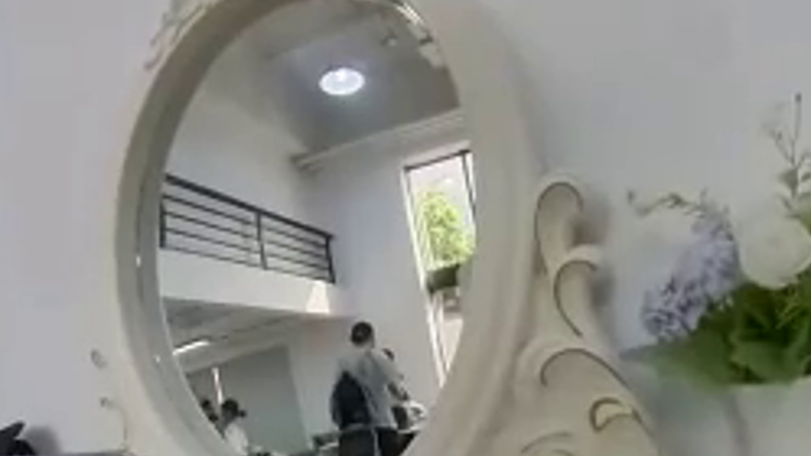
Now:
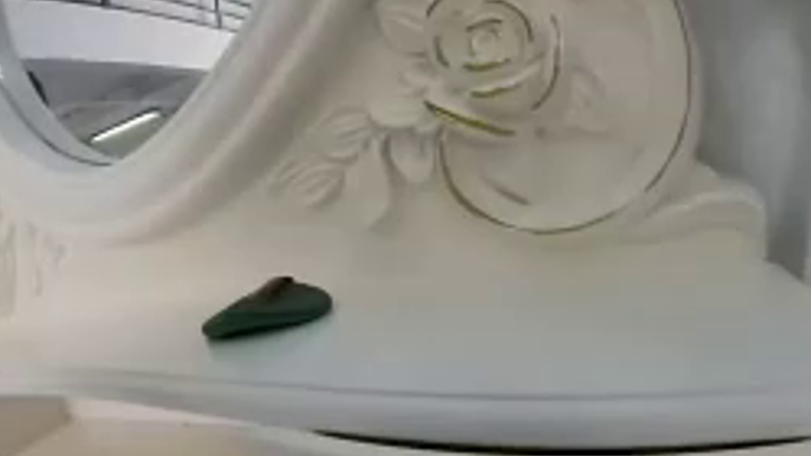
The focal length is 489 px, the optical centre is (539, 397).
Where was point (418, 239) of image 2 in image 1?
out of view
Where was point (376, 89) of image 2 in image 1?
out of view
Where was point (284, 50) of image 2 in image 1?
out of view
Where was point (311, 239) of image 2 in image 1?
out of view
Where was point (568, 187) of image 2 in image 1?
out of view
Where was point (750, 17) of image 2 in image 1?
[695, 431]
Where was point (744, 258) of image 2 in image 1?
out of view
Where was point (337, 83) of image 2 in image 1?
out of view
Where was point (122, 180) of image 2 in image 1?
out of view
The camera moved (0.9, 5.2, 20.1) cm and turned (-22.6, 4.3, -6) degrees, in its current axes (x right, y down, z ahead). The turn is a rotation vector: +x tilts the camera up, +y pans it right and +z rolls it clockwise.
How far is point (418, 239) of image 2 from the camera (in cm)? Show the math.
Same point in image 1: out of view, so can't triangulate
Depth ≈ 23.5 cm
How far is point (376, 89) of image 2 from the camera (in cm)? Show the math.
Same point in image 1: out of view, so can't triangulate
Depth ≈ 20.3 cm
